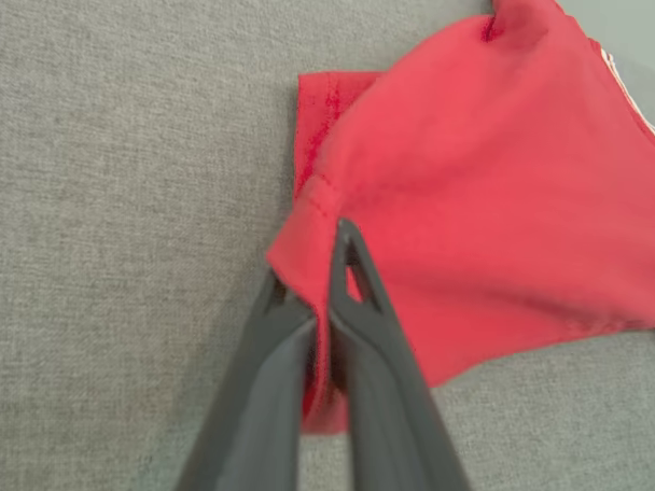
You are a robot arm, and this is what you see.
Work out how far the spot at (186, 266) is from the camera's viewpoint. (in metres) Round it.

approximately 0.16 m

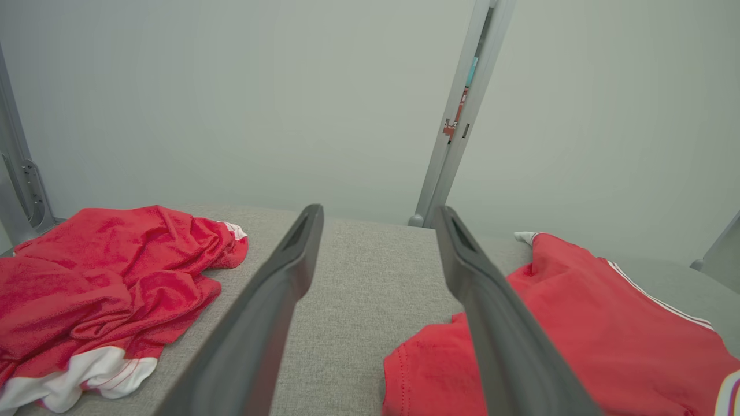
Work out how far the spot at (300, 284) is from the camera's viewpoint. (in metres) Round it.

approximately 0.08 m

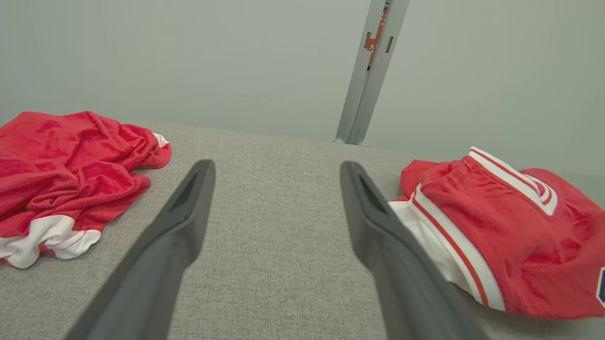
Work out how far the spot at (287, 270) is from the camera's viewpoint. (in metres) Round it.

approximately 0.25 m

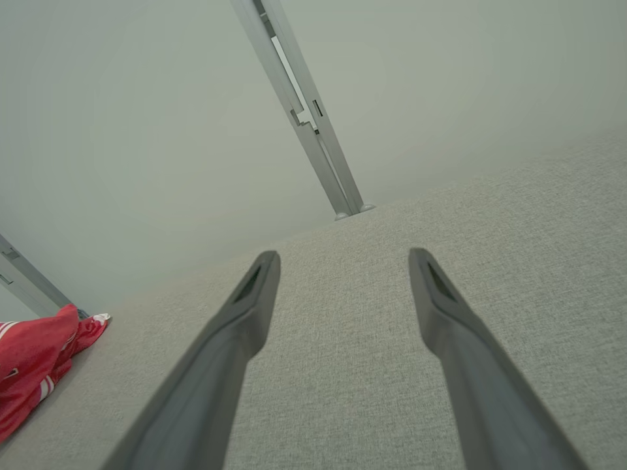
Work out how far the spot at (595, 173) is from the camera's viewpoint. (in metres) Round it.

approximately 0.30 m

